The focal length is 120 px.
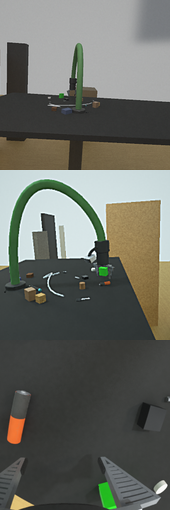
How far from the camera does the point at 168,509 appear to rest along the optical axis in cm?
30.5

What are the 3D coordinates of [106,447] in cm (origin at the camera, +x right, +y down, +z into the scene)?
(2.5, 2.6, 13.9)

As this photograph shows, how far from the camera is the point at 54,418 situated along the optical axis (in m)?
0.116

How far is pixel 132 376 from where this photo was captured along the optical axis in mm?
113

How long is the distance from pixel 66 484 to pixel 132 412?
0.400ft

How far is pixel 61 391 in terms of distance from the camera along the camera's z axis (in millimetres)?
107

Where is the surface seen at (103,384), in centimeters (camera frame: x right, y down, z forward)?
(1.8, -3.8, 11.1)

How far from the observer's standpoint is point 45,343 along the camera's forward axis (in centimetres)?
8.8

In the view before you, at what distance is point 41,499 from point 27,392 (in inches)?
6.28

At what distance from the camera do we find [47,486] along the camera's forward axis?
0.151 meters

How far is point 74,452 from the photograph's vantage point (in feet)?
0.442

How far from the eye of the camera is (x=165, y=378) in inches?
4.69

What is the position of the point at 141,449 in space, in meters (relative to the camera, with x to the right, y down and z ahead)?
(0.075, 0.031, 0.150)

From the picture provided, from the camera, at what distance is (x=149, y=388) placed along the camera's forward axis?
0.121 m
